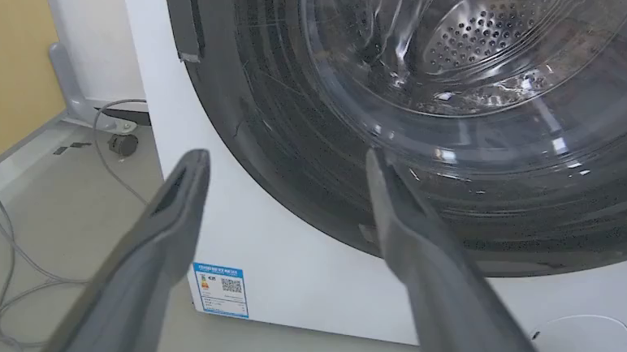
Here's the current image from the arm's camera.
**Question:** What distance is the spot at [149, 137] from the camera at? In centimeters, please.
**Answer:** 101.9 cm

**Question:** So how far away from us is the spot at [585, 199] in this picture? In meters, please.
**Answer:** 0.347 m

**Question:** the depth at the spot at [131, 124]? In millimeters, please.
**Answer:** 976 mm

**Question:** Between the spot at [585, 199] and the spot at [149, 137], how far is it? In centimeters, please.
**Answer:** 95.3 cm

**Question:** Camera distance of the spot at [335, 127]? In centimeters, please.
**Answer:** 36.2 cm

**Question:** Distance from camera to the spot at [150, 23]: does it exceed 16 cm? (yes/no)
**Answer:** yes

